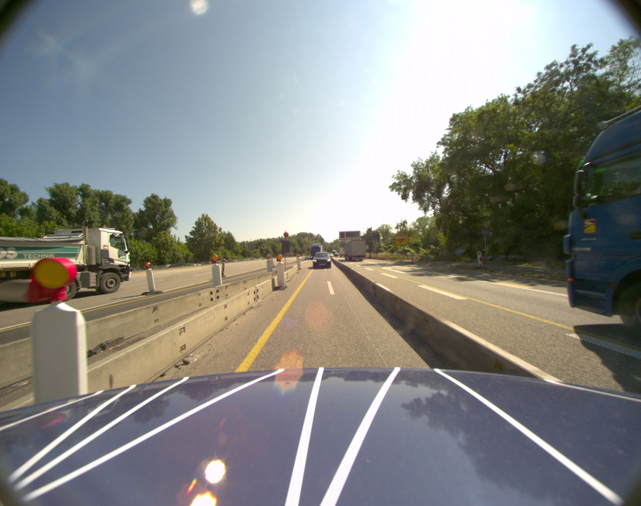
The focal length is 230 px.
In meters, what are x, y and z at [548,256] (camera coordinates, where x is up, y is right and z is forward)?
(-0.10, 17.56, 17.46)

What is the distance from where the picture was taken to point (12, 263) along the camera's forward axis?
798cm

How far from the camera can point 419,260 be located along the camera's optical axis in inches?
1303

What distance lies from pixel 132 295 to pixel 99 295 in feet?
4.35

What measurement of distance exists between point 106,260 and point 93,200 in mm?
68998

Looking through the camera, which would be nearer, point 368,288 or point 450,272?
point 368,288

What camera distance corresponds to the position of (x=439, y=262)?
93.3 feet

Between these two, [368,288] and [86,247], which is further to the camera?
[86,247]

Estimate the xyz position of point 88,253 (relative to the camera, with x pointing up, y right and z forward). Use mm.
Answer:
(76, -10857, 10497)

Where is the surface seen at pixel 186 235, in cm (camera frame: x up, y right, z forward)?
(474, -3215, 5333)

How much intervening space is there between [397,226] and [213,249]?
4883cm

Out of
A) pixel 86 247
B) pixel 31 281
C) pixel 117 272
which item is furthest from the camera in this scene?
pixel 117 272

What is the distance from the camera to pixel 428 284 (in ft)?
36.1

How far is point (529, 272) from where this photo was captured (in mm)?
13270

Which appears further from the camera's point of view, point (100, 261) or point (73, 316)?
point (100, 261)

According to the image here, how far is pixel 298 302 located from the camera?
7624 mm

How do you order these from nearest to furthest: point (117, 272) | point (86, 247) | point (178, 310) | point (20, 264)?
point (178, 310) < point (20, 264) < point (86, 247) < point (117, 272)

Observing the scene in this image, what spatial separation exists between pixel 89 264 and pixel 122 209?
232ft

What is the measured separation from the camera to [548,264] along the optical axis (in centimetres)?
1604

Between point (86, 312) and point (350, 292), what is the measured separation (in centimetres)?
961

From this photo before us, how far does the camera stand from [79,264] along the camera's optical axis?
995 centimetres

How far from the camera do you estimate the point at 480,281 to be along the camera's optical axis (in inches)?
452

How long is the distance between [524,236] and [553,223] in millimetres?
2127
